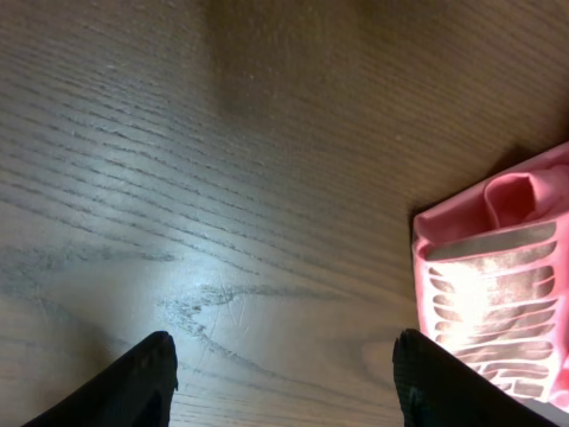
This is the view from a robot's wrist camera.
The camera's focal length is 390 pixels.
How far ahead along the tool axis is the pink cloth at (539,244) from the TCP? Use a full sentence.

To be level with the pink cloth, the gripper must still advance 0.094 m.

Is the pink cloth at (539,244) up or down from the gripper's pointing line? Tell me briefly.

It's down in the gripper's frame.

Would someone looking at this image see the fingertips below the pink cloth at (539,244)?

Yes.

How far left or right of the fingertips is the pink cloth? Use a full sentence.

Taken left-right from the claw, the pink cloth is located 0.127 m to the right.

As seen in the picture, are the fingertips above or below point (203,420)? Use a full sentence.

In the picture, the fingertips are above point (203,420).

